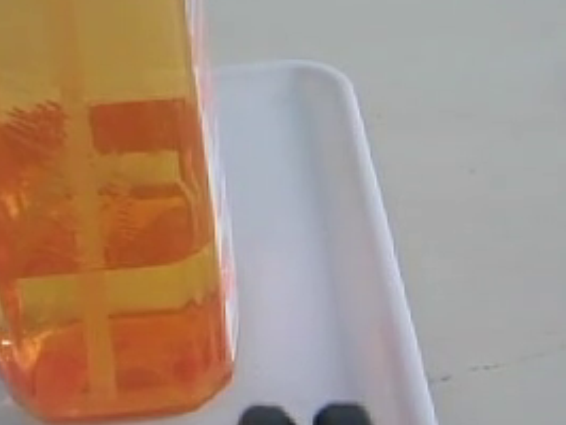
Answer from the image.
What distance is point (x=388, y=147) from the camera at?
=> approximately 452 millimetres
Distance from point (x=103, y=47) to point (x=388, y=147)?
=> approximately 213 millimetres
Give an estimate of the distance between point (x=562, y=75) and point (x=126, y=415).
=> approximately 271 millimetres
Determine whether point (x=562, y=75) or point (x=126, y=415) is closer to the camera.
=> point (x=126, y=415)
Estimate the real-world distance between point (x=37, y=81) and point (x=347, y=83).
=> approximately 238 millimetres
Verify: point (x=62, y=236) has smaller depth from the camera than point (x=347, y=83). True or false?
=> true
